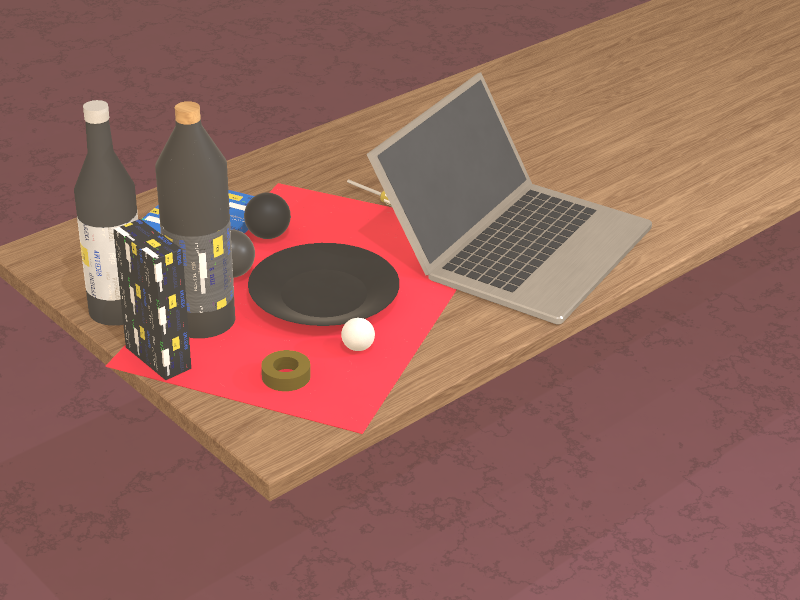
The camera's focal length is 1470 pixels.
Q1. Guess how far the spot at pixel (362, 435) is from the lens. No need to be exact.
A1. 6 feet

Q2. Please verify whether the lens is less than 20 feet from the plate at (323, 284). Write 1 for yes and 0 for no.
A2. 1

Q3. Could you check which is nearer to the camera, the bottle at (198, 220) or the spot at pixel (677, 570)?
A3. The bottle at (198, 220)

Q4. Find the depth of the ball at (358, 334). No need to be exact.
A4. 6 feet

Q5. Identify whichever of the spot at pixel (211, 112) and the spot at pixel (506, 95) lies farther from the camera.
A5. The spot at pixel (211, 112)

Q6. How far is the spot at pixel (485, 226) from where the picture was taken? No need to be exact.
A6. 7 feet

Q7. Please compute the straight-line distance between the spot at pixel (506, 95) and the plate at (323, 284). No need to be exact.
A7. 2 feet

